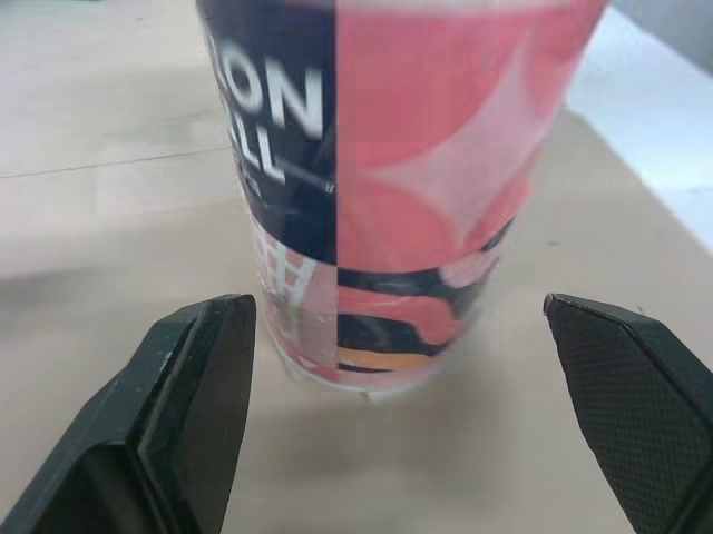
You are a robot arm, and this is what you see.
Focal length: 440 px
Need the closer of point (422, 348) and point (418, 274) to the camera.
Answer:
Checking point (422, 348) against point (418, 274), the one with less depth is point (418, 274).
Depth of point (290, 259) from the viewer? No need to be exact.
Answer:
Point (290, 259) sits 0.08 meters from the camera.
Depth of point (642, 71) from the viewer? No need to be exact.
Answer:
Along the camera's viewing axis, point (642, 71) is 0.24 meters out.
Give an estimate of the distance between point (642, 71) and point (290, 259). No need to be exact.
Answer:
As the crow flies, point (642, 71) to point (290, 259) is 0.26 meters.
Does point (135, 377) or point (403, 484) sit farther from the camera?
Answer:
Of point (135, 377) and point (403, 484), the camera is farther from point (403, 484).
